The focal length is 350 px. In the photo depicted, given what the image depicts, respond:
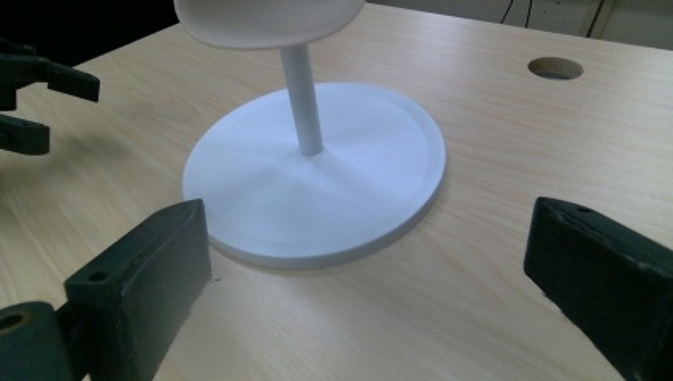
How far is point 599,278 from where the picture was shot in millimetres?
72

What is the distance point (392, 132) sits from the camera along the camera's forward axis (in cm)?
28.2

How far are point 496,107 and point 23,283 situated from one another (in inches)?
15.41

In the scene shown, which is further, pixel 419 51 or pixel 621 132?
pixel 419 51

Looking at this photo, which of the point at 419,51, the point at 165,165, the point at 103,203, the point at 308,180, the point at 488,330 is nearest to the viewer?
the point at 488,330

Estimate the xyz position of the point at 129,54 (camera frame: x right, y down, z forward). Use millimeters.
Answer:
(-309, -203, 512)

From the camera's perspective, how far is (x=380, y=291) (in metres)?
0.198

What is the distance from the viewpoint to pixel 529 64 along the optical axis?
1.202ft

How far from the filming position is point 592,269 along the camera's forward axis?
7.3 cm

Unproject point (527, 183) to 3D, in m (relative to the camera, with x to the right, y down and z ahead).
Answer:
(0.137, -0.005, 0.245)

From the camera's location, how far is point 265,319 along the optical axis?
0.193m

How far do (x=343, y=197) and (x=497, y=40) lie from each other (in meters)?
0.315

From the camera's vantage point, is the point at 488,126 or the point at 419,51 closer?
the point at 488,126

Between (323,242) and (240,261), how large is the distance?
5.6 centimetres

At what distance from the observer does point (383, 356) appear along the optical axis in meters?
0.173

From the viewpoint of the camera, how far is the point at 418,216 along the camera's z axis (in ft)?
0.738

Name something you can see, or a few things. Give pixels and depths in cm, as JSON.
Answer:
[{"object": "spoon bowl", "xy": [270, 19], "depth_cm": 16.9}]

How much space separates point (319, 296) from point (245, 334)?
45mm
